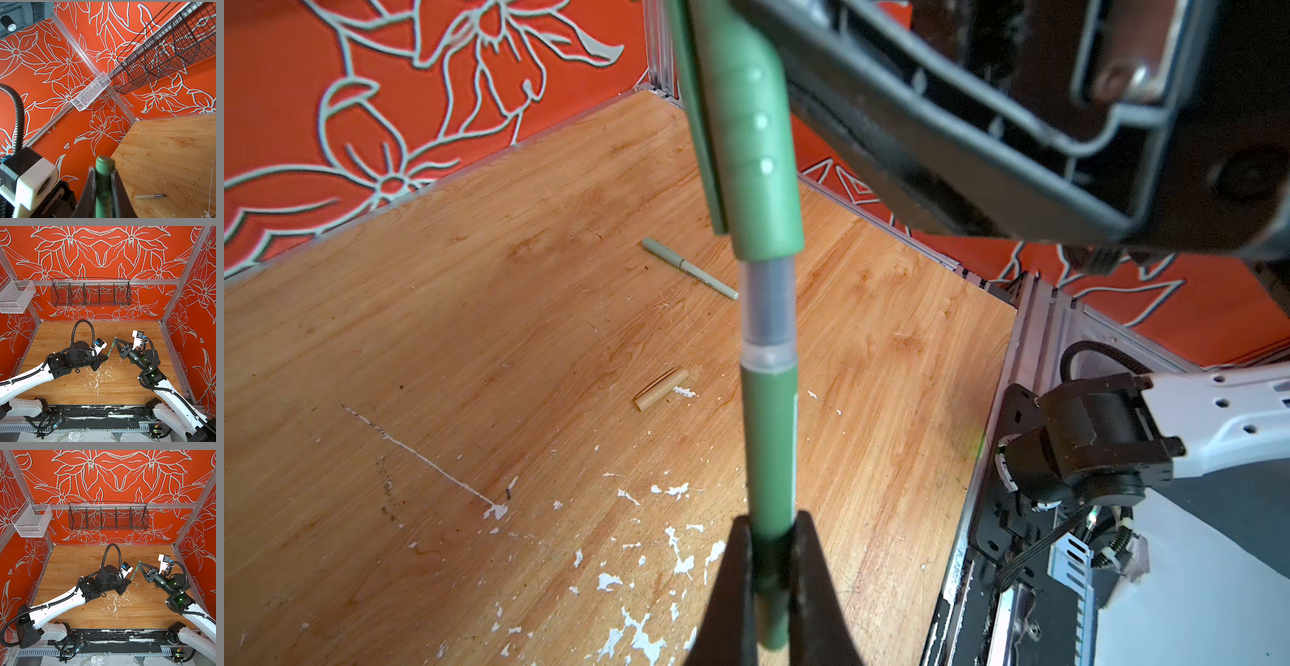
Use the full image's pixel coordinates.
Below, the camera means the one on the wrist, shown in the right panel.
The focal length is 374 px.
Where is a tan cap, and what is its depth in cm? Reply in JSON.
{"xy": [661, 392], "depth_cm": 37.8}
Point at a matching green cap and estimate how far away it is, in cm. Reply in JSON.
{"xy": [751, 134], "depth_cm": 6.0}
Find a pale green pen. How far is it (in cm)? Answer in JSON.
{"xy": [689, 267], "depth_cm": 47.0}
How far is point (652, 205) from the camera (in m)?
0.53
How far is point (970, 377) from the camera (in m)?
0.46
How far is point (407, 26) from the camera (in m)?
0.41
